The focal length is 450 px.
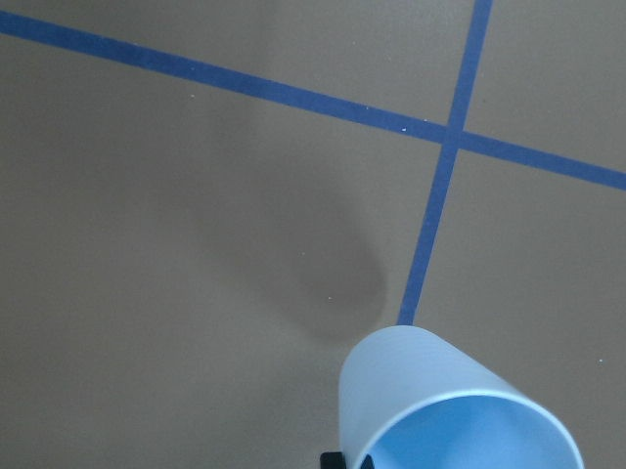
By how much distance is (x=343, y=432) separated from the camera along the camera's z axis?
0.173 metres

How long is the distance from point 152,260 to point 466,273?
17.8 cm

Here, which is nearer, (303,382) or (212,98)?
(212,98)

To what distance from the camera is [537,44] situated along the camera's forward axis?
25.4cm

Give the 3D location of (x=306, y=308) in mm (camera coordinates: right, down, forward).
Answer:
(-4, 41, 256)

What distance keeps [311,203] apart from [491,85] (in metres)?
0.121

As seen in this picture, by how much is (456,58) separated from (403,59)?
0.030 meters

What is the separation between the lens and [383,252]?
25.9 centimetres

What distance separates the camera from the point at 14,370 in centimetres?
23.5

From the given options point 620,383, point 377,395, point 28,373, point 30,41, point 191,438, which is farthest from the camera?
point 620,383

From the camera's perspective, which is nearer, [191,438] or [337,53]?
[337,53]

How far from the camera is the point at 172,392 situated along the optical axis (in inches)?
9.91

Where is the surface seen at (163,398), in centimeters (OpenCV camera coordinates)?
(-8.3, 9.0, 25.1)

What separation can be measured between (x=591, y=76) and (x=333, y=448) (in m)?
0.268

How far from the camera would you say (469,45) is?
24.7 cm

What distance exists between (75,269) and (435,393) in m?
0.184

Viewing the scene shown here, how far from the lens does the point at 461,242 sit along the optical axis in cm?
26.6

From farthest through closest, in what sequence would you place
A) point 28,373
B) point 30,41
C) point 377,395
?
point 28,373 → point 30,41 → point 377,395

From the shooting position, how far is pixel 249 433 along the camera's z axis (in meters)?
0.263

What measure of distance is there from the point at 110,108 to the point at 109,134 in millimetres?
12

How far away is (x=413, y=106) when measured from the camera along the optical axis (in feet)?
0.813

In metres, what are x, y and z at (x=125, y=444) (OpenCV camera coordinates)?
(-0.104, 0.116, 0.252)

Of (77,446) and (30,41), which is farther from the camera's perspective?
(77,446)
